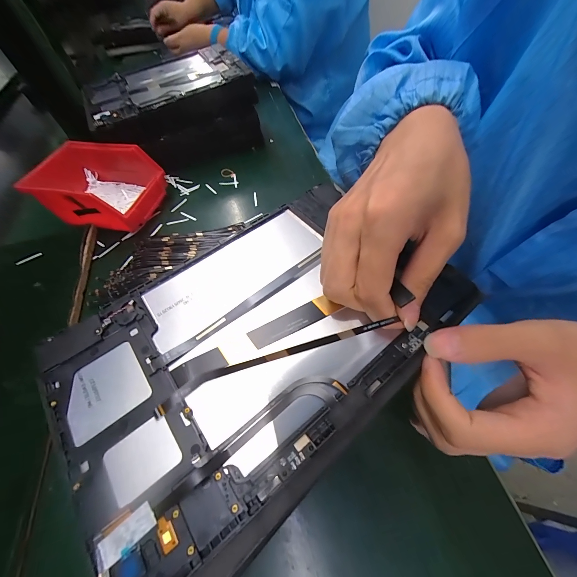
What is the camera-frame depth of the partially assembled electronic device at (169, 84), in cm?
40.7
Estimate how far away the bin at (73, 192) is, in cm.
36.5
